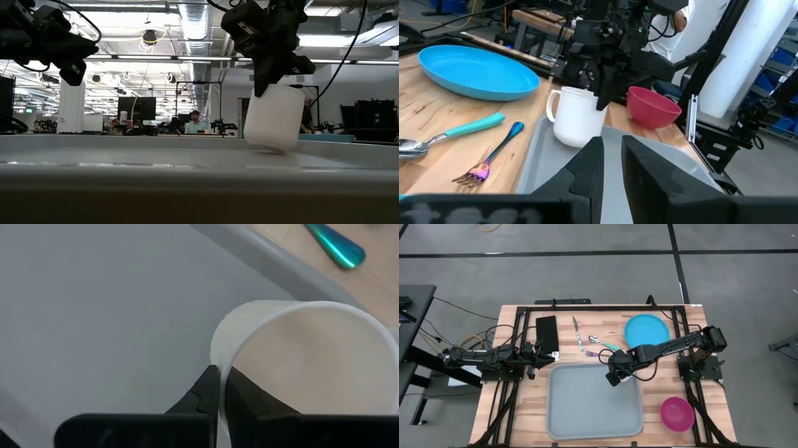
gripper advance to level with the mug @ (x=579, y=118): 297 mm
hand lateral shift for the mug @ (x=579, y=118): left 34 mm
